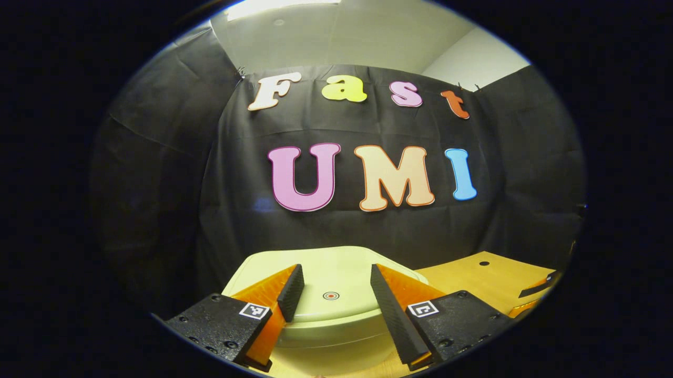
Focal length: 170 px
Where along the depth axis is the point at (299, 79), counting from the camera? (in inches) 26.6 in
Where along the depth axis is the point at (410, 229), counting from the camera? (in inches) 24.4 in
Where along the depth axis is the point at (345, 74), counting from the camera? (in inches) 27.4 in
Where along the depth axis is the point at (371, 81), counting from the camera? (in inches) 27.4 in
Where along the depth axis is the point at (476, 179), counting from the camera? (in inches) 24.1 in
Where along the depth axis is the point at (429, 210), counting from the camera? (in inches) 24.6 in
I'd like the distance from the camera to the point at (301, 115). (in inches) 25.6 in
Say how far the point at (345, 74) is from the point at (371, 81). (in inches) 5.9 in
